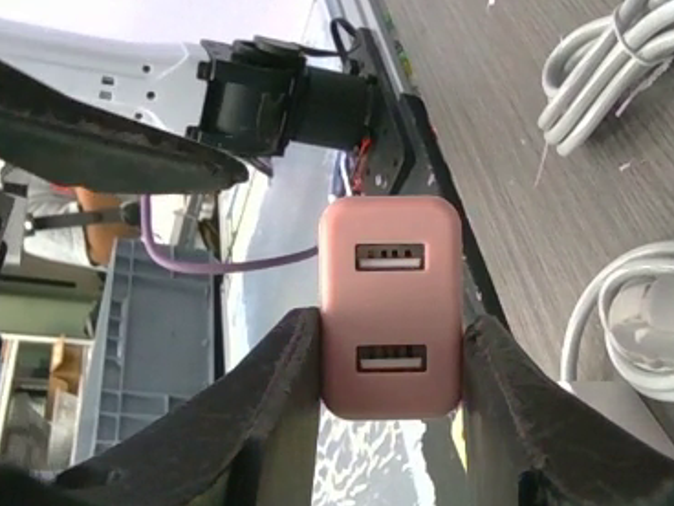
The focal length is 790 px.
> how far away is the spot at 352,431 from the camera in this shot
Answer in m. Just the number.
0.609
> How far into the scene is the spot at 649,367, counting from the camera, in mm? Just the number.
275
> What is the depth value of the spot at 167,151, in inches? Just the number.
7.5
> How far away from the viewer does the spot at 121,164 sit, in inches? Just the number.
7.8
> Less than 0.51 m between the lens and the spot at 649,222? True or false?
True
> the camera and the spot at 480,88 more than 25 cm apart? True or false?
True
